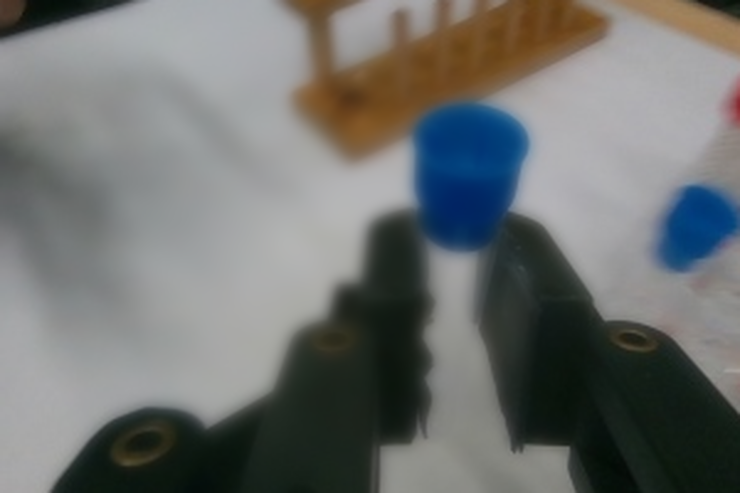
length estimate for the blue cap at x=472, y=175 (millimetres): 19
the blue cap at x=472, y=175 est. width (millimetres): 12
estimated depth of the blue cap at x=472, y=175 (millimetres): 60
